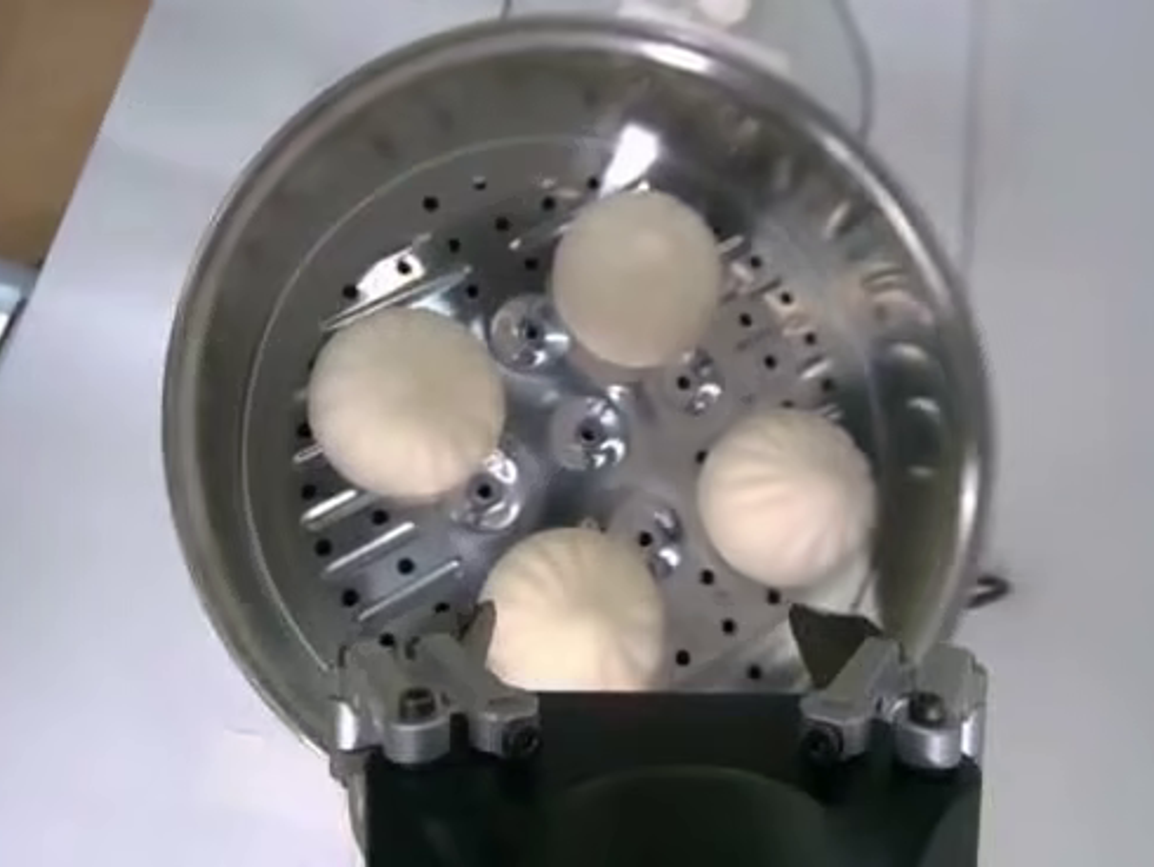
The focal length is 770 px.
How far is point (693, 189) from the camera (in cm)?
37.1
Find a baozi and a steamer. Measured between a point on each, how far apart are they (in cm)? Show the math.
Baozi: at (641, 272), depth ≈ 31.3 cm
Steamer: at (224, 354), depth ≈ 27.4 cm
Gap in the image plane ≈ 15.5 cm
Depth gap = 31.3 - 27.4 = 3.9 cm
Total distance = √(gap in the image plane² + depth gap²) = √(15.5² + 3.9²) = 16.0 cm
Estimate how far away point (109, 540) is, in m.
0.43
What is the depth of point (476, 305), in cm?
34.2
